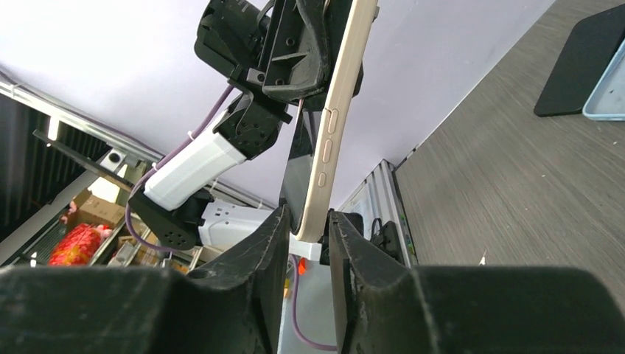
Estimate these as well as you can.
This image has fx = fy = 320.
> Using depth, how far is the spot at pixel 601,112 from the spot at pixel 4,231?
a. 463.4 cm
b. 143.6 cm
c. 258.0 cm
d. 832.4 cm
a
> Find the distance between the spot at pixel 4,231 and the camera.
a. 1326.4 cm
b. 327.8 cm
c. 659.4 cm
b
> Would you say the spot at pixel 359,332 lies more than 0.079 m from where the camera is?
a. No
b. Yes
a
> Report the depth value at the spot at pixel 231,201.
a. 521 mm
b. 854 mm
b
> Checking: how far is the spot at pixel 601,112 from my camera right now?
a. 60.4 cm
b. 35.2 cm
b
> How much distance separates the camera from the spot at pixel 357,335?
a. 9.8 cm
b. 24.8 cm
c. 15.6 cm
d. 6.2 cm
d
